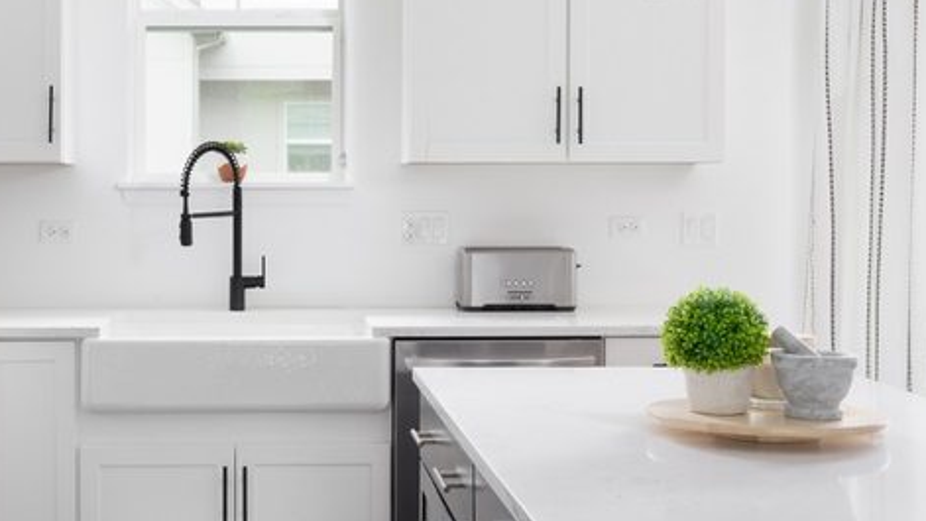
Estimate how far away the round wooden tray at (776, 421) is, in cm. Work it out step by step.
Endpoints: (648, 414), (883, 429)
True size ≈ 37.7 cm
Size in the image = √((883 − 648)² + (429 − 414)²) = 235 px
Focal length ≈ 1330 px
Depth = focal length × true size ÷ size in the image = 1330 × 37.7 ÷ 235 = 213.4 cm
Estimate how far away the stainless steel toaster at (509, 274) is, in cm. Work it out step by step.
Endpoints: (455, 278), (576, 278)
True size ≈ 38.7 cm
Size in the image = 576 − 455 = 121 px
Depth = focal length × true size ÷ size in the image = 1330 × 38.7 ÷ 121 = 425.4 cm
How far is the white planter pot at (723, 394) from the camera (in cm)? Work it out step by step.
Endpoints: (685, 394), (752, 390)
True size ≈ 11.2 cm
Size in the image = √((752 − 685)² + (394 − 390)²) = 67 px
Depth = focal length × true size ÷ size in the image = 1330 × 11.2 ÷ 67 = 222.3 cm
